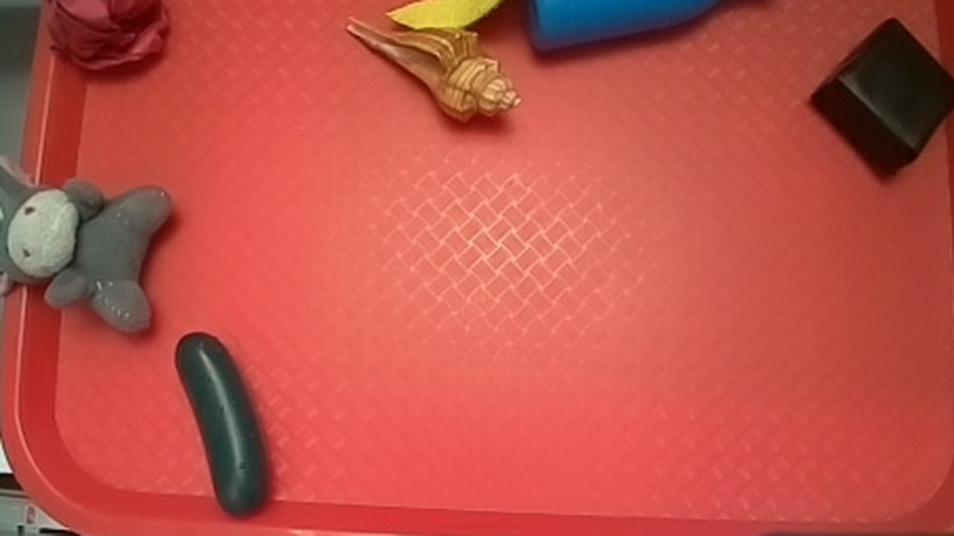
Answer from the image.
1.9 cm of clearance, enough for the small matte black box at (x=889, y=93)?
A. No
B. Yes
A
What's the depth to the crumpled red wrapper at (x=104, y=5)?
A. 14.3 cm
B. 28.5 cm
B
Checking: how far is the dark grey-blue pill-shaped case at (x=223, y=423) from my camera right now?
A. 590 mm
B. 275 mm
B
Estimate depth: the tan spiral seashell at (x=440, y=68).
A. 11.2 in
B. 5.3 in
A
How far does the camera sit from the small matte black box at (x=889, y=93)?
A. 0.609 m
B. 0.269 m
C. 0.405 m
B
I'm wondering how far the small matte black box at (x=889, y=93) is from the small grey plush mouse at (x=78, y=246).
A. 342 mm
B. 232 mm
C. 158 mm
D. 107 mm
A
